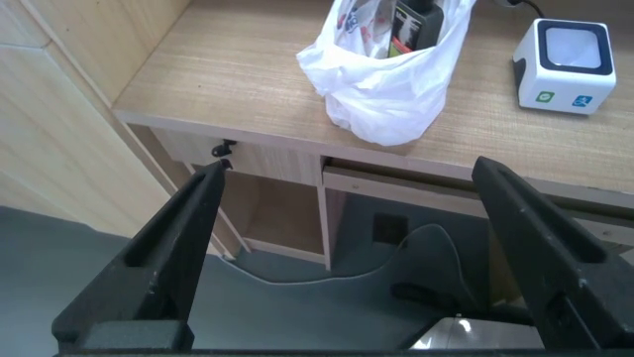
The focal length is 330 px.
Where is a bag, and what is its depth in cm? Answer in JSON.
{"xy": [386, 89], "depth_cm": 33.3}
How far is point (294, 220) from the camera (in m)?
0.99
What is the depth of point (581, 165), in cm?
39.7
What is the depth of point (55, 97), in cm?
45.5
